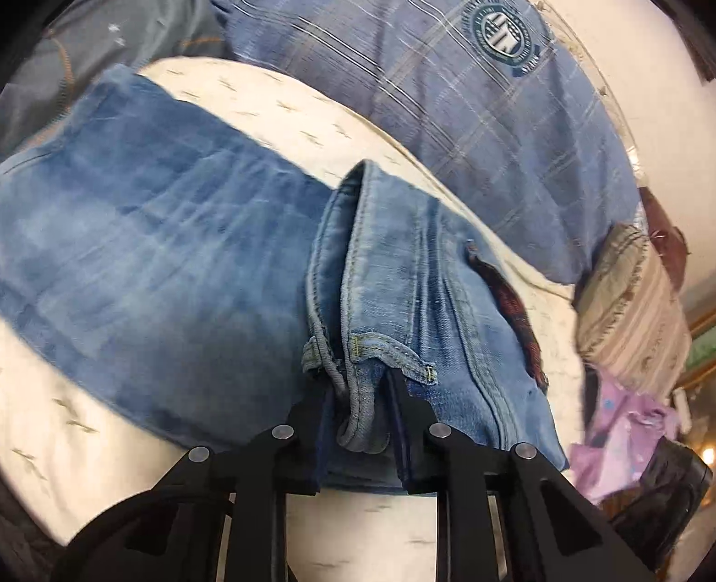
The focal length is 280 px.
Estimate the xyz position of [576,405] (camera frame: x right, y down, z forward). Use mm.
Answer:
(441, 225, 409)

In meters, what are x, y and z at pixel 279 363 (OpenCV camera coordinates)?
(-0.039, 0.036, 0.135)

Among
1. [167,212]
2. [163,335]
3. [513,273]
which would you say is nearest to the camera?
[163,335]

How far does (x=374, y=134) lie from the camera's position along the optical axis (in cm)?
32.1

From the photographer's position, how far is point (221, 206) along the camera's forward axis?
0.155 metres

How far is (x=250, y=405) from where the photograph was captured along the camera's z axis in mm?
117

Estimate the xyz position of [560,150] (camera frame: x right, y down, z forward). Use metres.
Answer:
(0.330, -0.234, 0.332)

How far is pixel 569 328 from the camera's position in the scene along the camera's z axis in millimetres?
458

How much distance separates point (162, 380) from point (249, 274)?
0.074 meters

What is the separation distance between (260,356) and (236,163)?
135 millimetres

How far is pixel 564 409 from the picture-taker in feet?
1.217

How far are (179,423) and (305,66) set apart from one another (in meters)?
0.386

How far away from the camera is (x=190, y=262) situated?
0.421 ft

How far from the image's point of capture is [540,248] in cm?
43.4

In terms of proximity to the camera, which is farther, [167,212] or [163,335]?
[167,212]

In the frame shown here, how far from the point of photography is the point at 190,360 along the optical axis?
0.109m

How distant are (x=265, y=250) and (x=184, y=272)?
0.051m

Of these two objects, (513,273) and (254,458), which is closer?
(254,458)

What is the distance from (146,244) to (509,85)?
0.460m

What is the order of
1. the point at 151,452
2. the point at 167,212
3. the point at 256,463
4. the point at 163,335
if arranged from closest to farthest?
the point at 256,463 → the point at 151,452 → the point at 163,335 → the point at 167,212

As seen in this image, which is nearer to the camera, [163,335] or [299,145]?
[163,335]

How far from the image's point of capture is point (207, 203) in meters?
0.150

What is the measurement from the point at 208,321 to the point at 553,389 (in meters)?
0.478
